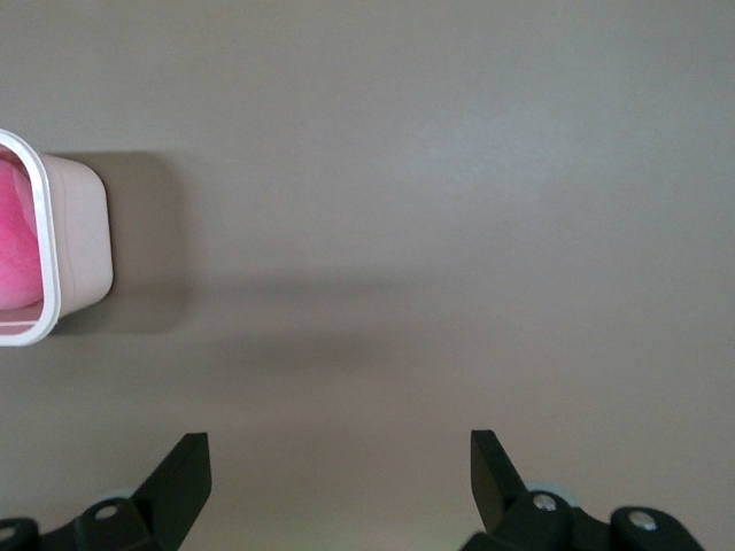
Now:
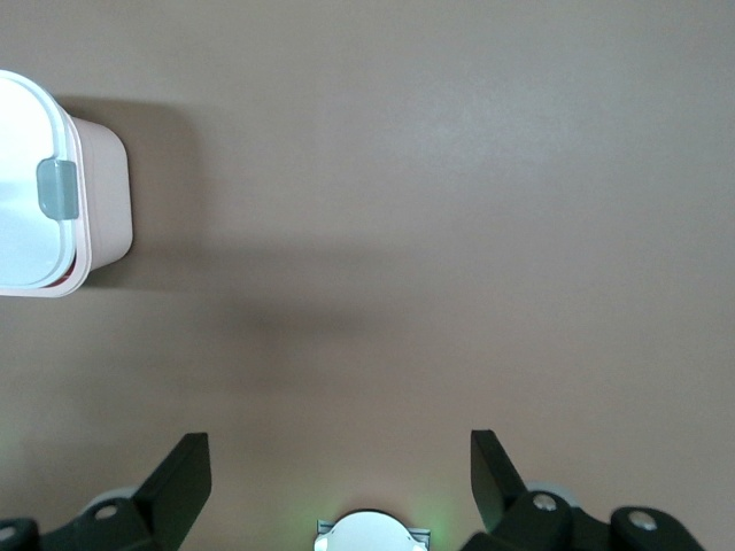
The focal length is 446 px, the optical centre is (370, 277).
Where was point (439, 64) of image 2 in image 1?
[427, 84]
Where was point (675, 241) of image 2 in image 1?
[695, 258]
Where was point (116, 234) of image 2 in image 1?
[93, 275]
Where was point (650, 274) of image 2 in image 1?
[670, 296]
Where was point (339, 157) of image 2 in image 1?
[326, 185]
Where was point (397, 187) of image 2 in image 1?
[390, 214]
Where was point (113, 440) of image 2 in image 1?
[94, 499]
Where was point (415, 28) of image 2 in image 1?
[400, 48]
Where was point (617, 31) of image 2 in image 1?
[612, 40]
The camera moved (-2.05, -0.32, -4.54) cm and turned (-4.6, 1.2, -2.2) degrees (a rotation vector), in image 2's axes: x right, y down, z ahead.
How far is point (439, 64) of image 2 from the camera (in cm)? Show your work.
In image 1: (427, 84)
Lens distortion: small
Corrected for the turn = (427, 84) rotated by (4.6, -1.2, 2.2) degrees = (428, 43)
Disparity in y = 43 - 64 = -21 px
Pixels from centre = 43 - 277 = -234 px
Depth = (focal length × move down - pixels from centre × move ahead) / disparity = (446 × (-0.32) - (-234) × (-4.54)) / (-21) = (-142.72 - 1062.36) / (-21) = -1205.08 / (-21) = 57.4 cm
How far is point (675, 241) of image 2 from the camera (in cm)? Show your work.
In image 1: (695, 258)
Lens distortion: small
Corrected for the turn = (695, 258) rotated by (4.6, -1.2, 2.2) degrees = (684, 235)
Disparity in x = 684 - 675 = 9 px, too small to triangulate
Depth by eye ≈ 59.4 cm
